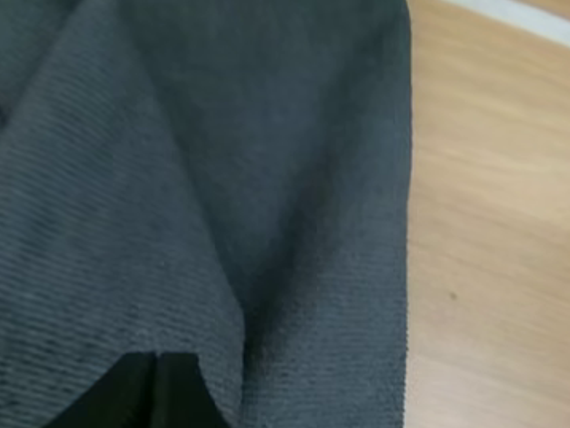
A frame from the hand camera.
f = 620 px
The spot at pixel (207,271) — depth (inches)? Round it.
It's roughly 8 in from the lens.
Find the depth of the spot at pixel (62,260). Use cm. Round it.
That's 18 cm.
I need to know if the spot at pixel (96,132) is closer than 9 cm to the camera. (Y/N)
N
